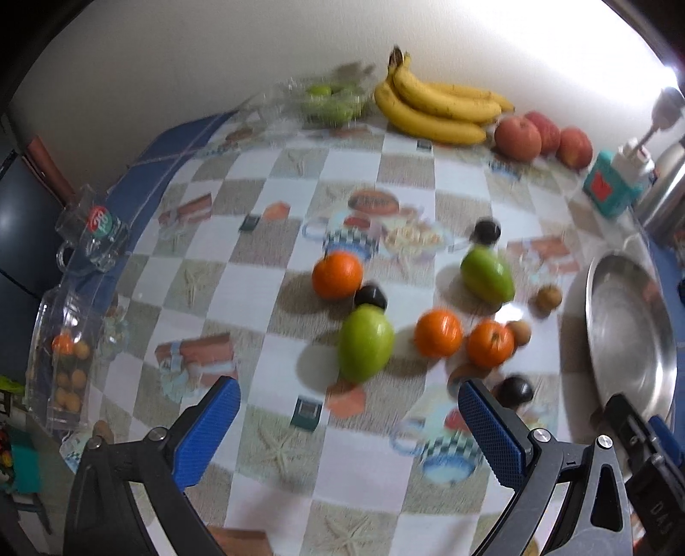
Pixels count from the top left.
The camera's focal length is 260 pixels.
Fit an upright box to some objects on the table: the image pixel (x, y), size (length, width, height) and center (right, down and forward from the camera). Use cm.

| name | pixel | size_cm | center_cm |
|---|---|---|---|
| green mango | [366, 340] | [5.0, 3.6, 3.4] | [1.6, 4.8, 18.1] |
| green mango | [487, 276] | [5.1, 3.3, 3.1] | [12.0, 0.2, 19.7] |

